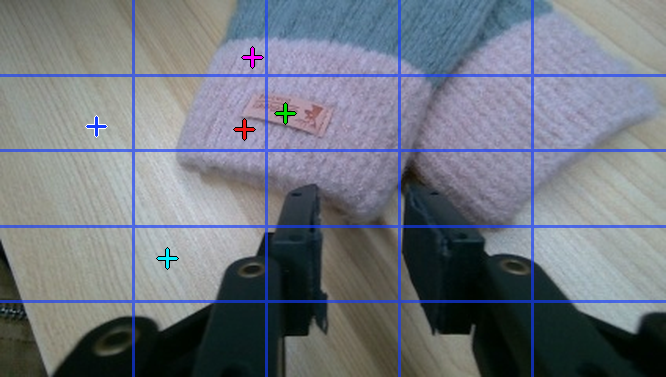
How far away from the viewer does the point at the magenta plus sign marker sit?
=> Maybe 4.8 in.
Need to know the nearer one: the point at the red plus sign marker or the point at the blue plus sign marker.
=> The closer one is the point at the red plus sign marker.
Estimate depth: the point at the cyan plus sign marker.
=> Depth: 4.7 in.
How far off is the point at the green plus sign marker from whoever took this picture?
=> Around 4.4 in.
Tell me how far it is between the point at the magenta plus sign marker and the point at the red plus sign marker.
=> Roughly 1.1 in.
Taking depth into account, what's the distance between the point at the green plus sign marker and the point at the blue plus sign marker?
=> It's about 3.4 in.
